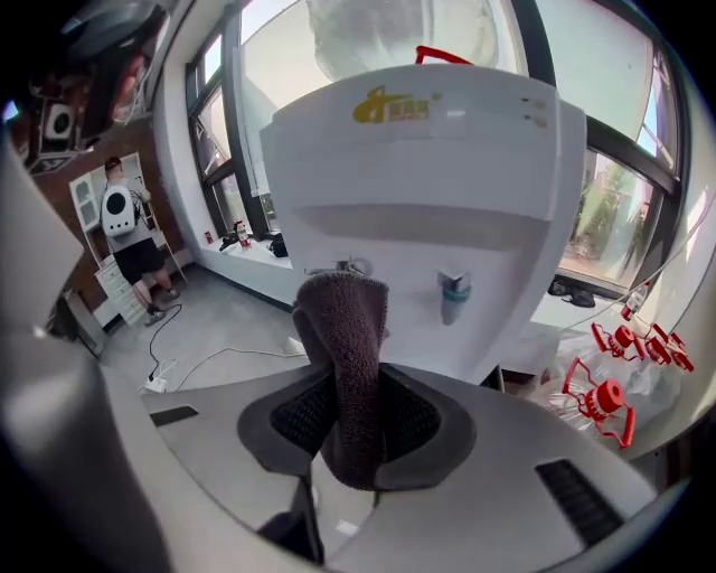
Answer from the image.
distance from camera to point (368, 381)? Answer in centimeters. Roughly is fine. 9
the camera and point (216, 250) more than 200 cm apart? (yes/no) No.
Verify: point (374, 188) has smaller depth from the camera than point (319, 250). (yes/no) Yes.
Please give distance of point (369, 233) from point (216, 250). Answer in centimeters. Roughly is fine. 188
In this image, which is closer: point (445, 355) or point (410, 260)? point (410, 260)
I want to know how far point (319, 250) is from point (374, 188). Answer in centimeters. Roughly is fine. 10
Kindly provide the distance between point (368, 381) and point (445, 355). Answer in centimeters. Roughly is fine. 21
